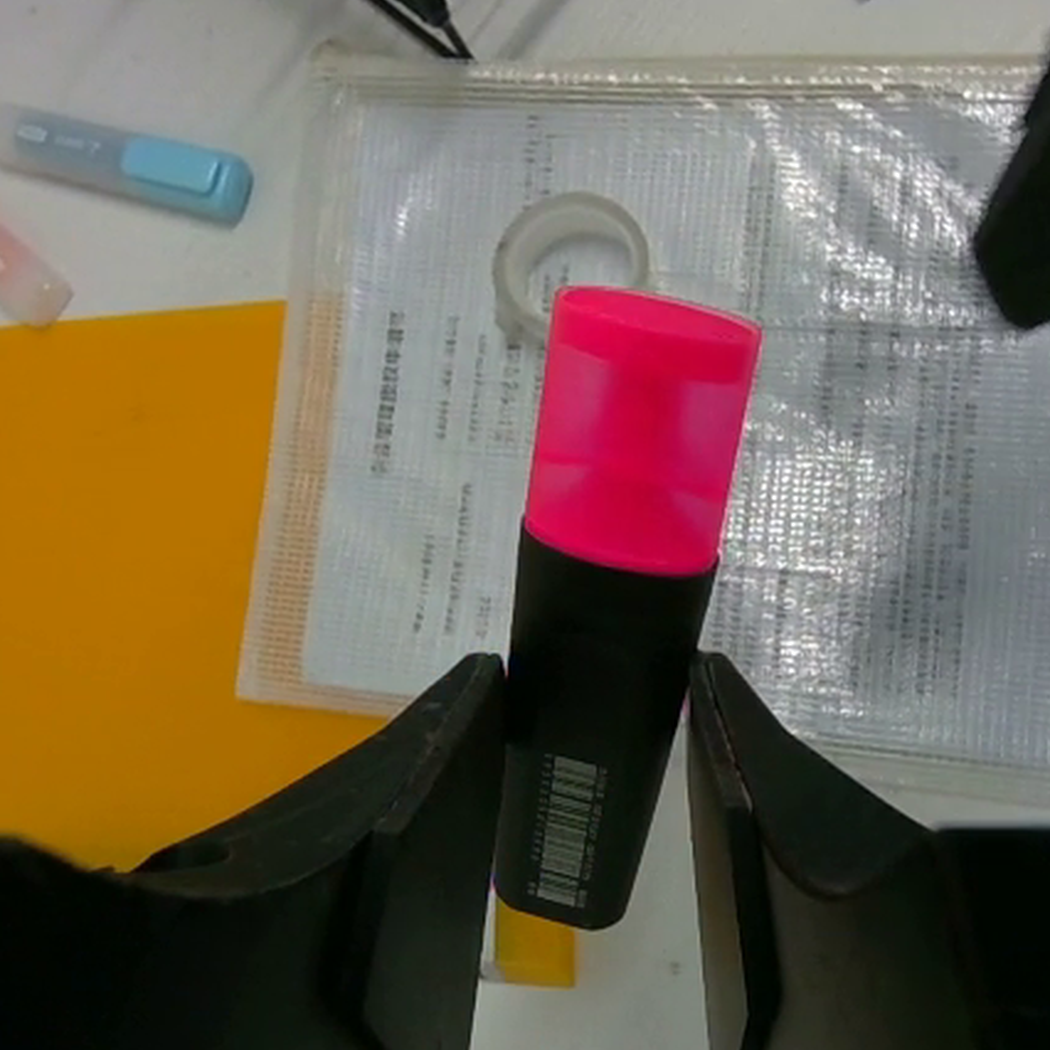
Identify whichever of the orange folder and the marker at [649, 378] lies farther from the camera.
orange folder
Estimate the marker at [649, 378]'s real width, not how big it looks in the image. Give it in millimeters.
26
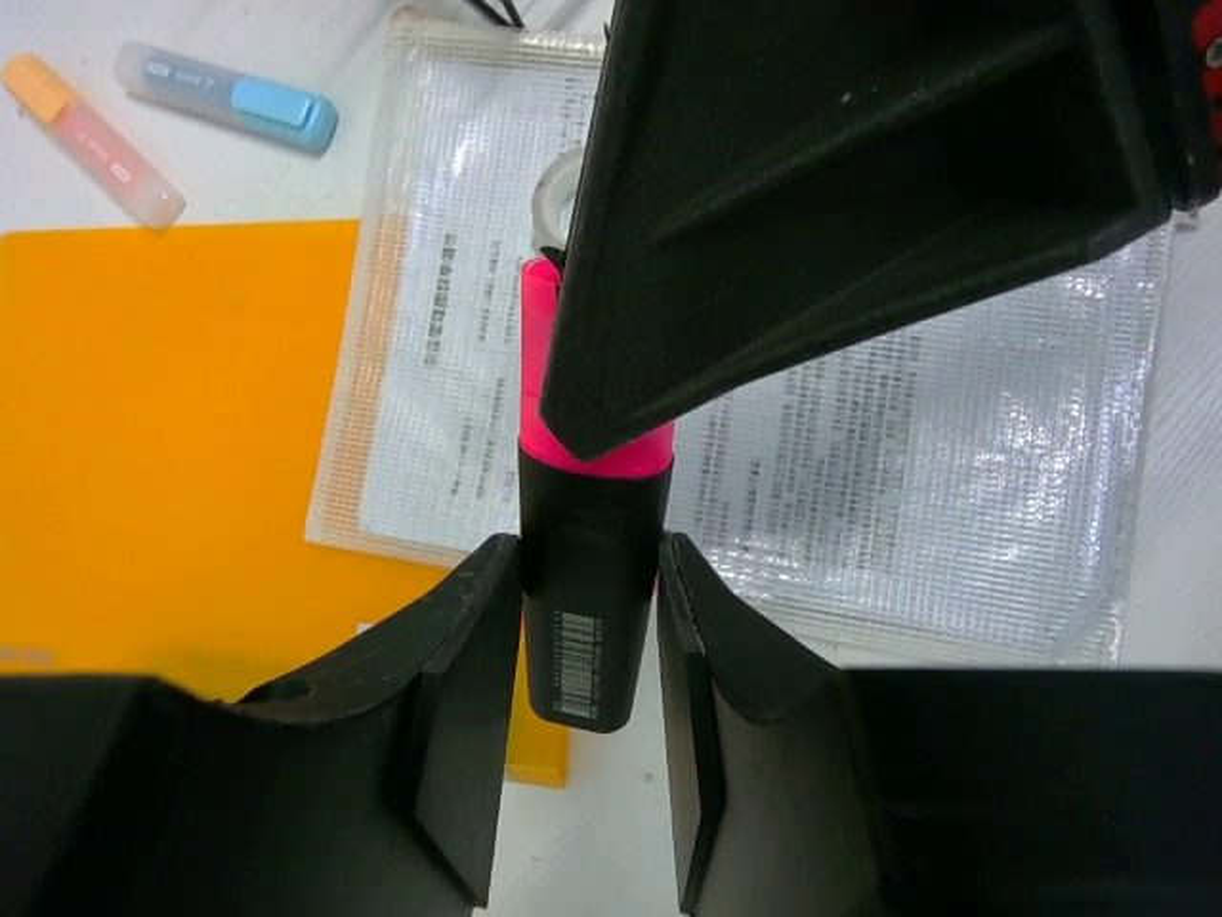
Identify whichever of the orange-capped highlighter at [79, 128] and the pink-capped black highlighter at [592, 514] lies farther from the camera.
orange-capped highlighter
